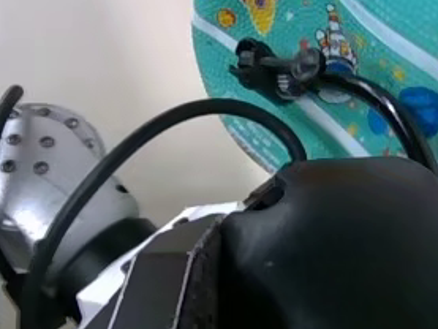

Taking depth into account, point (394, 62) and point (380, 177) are 127 millimeters apart.
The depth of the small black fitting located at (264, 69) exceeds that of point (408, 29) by 31 millimeters.
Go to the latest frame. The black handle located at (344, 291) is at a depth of 77 millimeters.
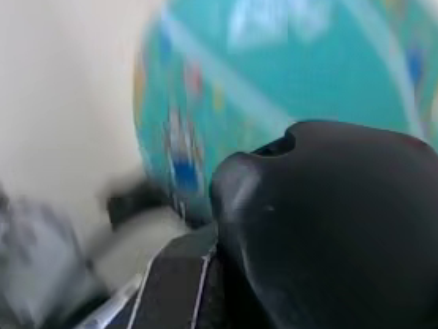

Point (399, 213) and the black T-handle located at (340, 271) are 12 millimeters apart.
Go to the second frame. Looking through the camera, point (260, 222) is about 77 millimeters away.
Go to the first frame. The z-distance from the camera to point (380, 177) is 89 millimeters.
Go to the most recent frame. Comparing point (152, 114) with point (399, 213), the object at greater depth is point (152, 114).
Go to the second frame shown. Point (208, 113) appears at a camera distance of 276 millimeters.
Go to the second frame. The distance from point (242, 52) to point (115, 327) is 213 millimeters.
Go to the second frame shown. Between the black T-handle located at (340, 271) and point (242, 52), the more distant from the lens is point (242, 52).
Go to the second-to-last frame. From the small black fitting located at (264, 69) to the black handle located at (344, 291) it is 163 millimeters.
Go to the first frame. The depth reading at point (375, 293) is 77 millimeters.
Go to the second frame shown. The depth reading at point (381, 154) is 86 millimeters.
